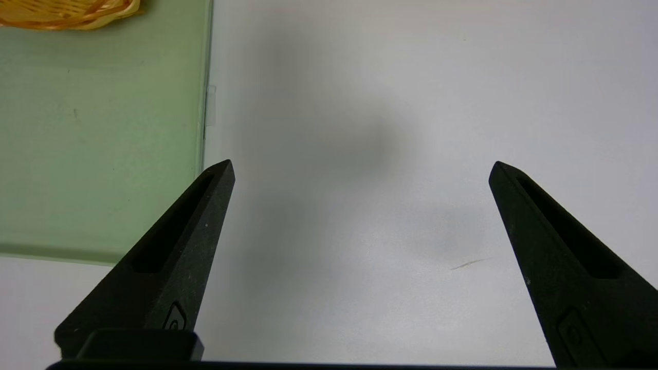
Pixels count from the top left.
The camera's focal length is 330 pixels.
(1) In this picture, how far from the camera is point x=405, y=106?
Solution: In camera coordinates, point x=405, y=106 has a depth of 243 millimetres.
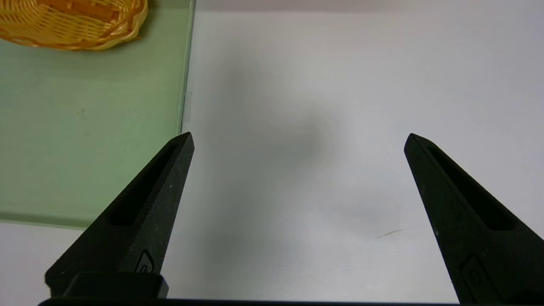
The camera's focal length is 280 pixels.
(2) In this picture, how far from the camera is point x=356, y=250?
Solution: In camera coordinates, point x=356, y=250 has a depth of 244 millimetres.
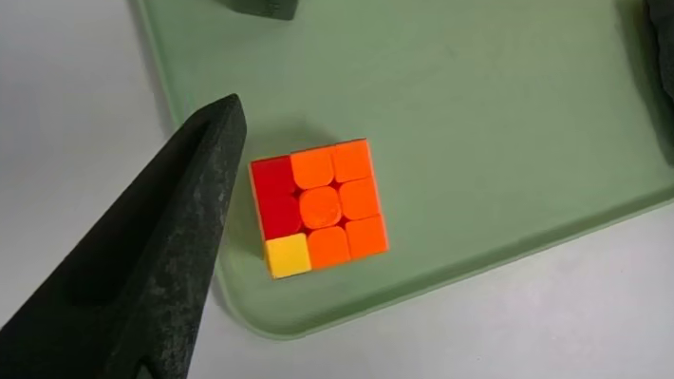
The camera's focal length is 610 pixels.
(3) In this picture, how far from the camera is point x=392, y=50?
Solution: In camera coordinates, point x=392, y=50 has a depth of 347 millimetres.
